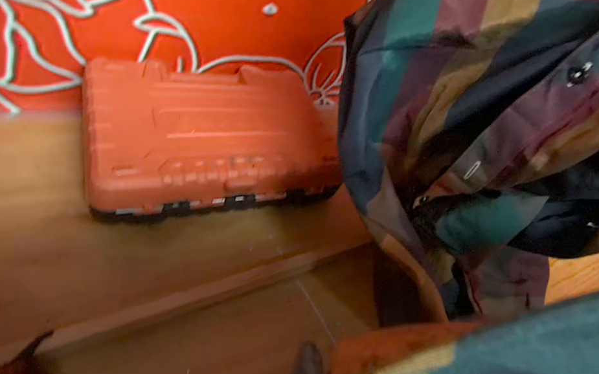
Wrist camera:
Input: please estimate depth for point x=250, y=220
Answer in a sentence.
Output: The depth is 0.489 m.
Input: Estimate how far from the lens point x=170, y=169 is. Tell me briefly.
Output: Somewhere near 0.423 m.
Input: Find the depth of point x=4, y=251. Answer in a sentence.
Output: It's about 0.393 m away.
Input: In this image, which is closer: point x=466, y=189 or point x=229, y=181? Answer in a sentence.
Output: Point x=466, y=189 is closer to the camera.
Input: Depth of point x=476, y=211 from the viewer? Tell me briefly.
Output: Roughly 0.392 m from the viewpoint.
